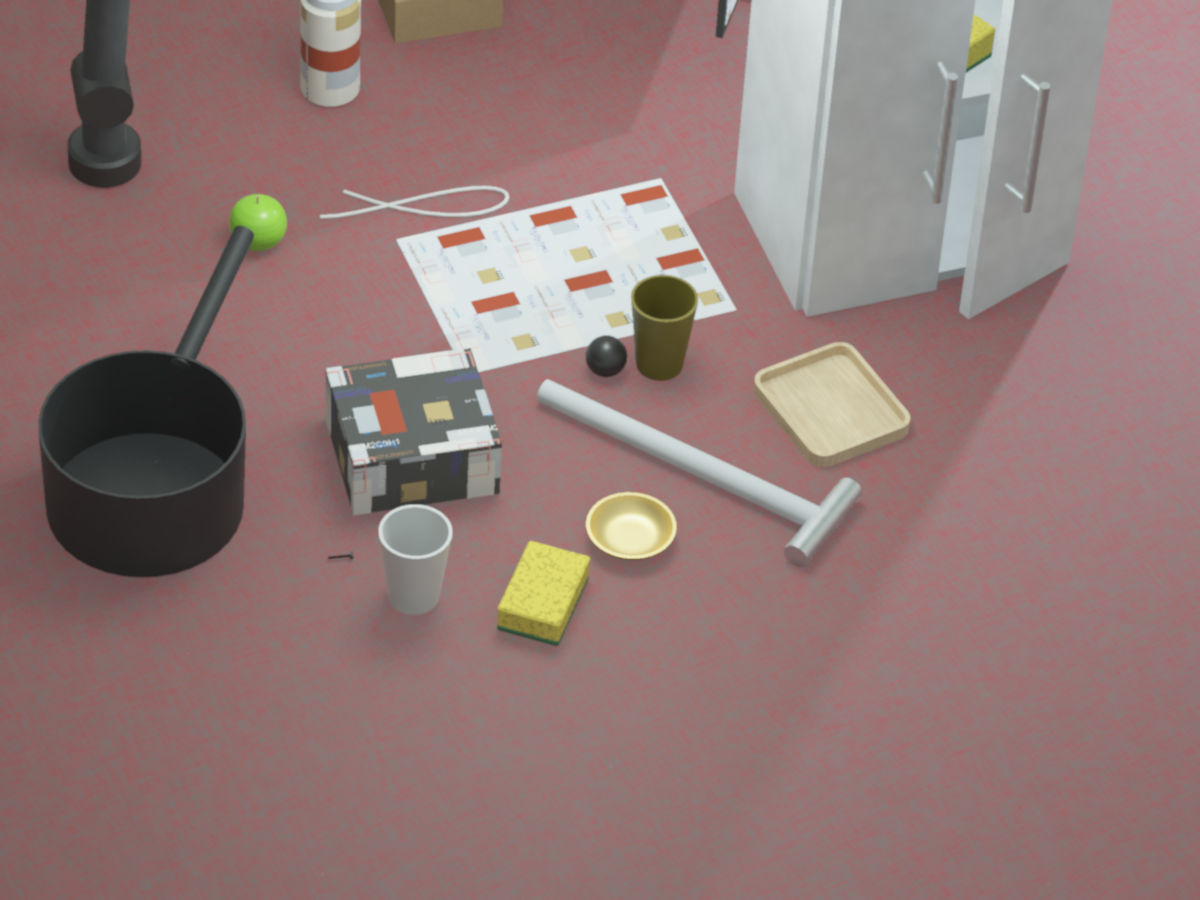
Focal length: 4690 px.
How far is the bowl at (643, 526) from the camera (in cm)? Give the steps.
Physical span ≈ 8.6 cm
Opposite edges: (587, 526), (675, 526)
Span in the image = 675 - 587 = 88 px
Distance = focal length × physical span / span in the image = 4690 × 8.6 / 88 = 458.3 cm
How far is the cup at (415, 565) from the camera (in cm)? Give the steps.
Physical span ≈ 10.6 cm
Opposite edges: (415, 505), (415, 614)
Span in the image = 614 - 505 = 109 px
Distance = focal length × physical span / span in the image = 4690 × 10.6 / 109 = 456.1 cm
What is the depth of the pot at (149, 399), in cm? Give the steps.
Physical span ≈ 18.8 cm
Opposite edges: (47, 395), (241, 403)
Span in the image = √((241 - 47)² + (403 - 395)²) = 194 px
Distance = focal length × physical span / span in the image = 4690 × 18.8 / 194 = 454.5 cm
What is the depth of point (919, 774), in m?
4.42
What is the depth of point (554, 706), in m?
4.45
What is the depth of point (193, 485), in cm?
447.4
